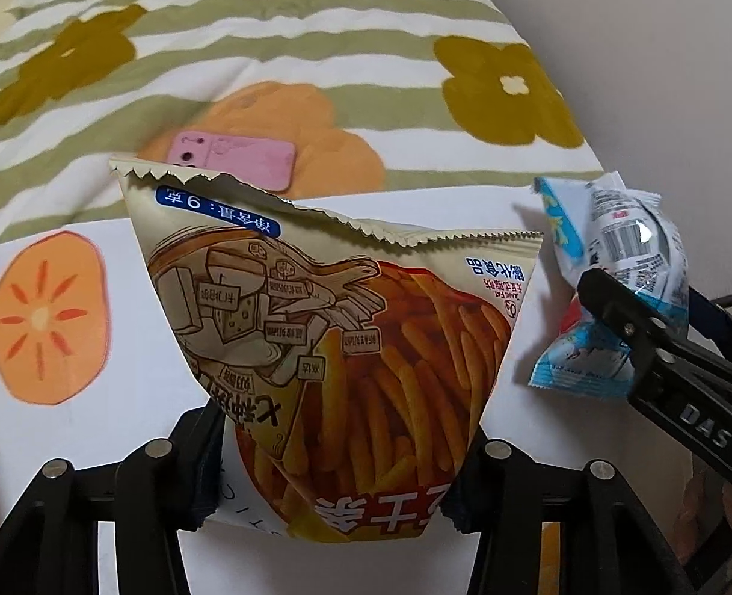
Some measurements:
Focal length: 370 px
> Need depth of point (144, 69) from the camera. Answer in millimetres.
369
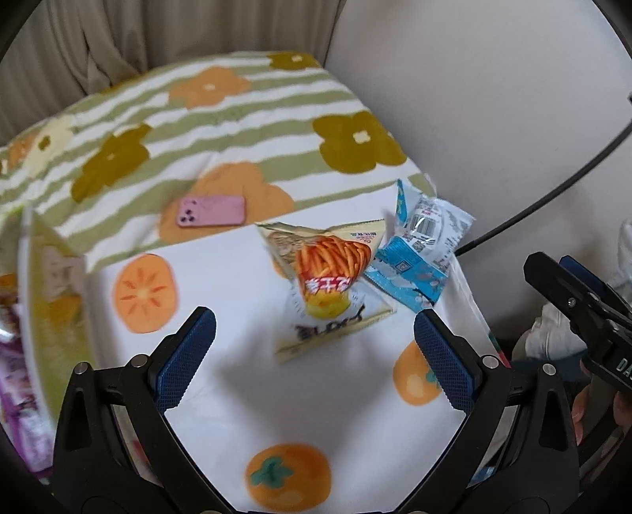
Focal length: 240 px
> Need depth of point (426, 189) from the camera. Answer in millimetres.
589
